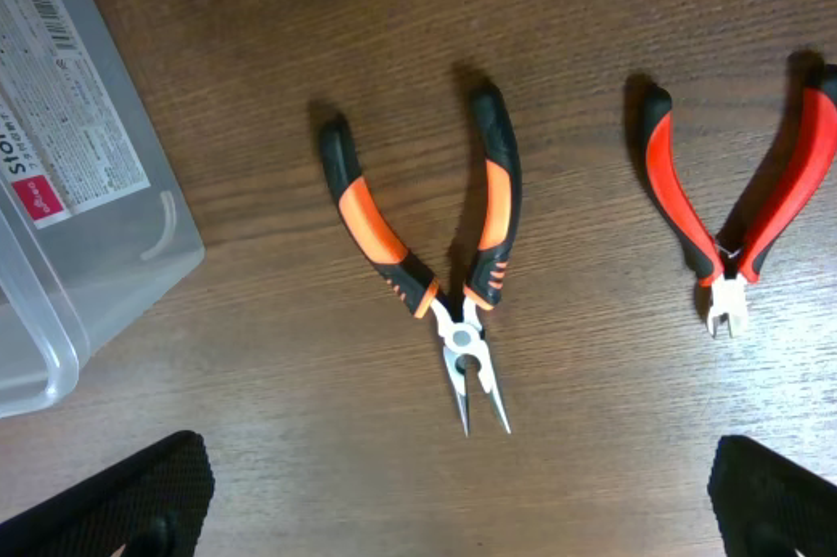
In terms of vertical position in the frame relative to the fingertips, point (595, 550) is further down.
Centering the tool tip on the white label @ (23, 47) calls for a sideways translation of 145 mm to the left.
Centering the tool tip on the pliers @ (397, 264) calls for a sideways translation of 27 mm to the left.
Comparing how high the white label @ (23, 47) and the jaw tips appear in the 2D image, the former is higher.
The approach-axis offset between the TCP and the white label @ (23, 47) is 113 mm.
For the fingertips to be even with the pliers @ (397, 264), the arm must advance 131 mm.
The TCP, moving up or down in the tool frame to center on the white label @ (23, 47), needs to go 67 mm up.
